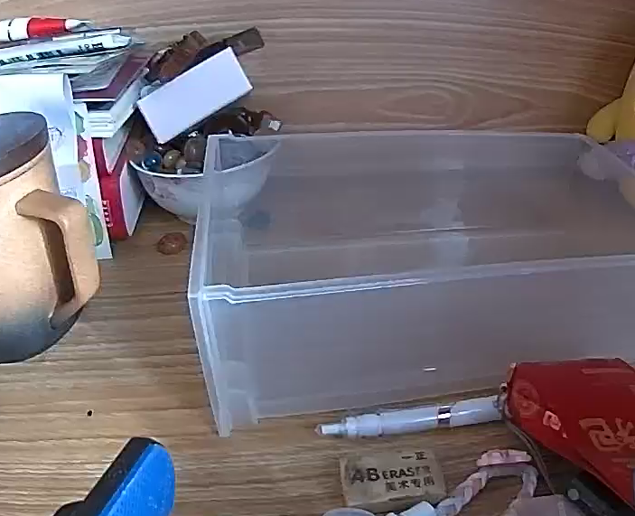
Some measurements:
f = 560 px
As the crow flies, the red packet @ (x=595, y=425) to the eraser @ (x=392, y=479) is eight centimetres.
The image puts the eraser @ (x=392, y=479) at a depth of twenty centimetres.
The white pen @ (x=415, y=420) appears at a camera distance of twenty-three centimetres.
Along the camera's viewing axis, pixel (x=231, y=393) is twenty-three centimetres out.
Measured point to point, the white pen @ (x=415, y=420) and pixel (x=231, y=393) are eight centimetres apart.
